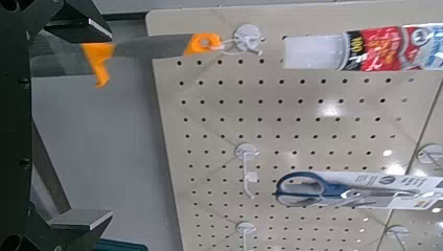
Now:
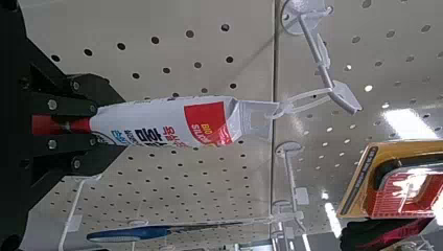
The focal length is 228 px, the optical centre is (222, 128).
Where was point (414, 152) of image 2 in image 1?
out of view
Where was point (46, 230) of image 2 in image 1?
[137, 227]
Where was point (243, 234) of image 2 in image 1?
out of view
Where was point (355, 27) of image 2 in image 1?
out of view
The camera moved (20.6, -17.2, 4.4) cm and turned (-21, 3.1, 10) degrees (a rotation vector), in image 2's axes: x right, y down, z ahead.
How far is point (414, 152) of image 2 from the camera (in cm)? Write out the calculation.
Match in image 1: out of view, so can't triangulate
Estimated depth: about 20.4 cm
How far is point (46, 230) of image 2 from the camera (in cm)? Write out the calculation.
Match in image 1: (137, 227)
Lens distortion: small
With the camera's turn undone = (137, 227) rotated by (21, -3.1, -10) degrees = (142, 152)
Parallax in x = 142 - 46 = 96 px
Pixels from centre = 142 - 222 = -80 px
Depth = (focal length * move right - pixels from centre * move ahead) / parallax = (228 * 20.6 - (-80) * 4.4) / 96 = (4696.8 - (-352)) / 96 = 5048.8 / 96 = 52.6 cm
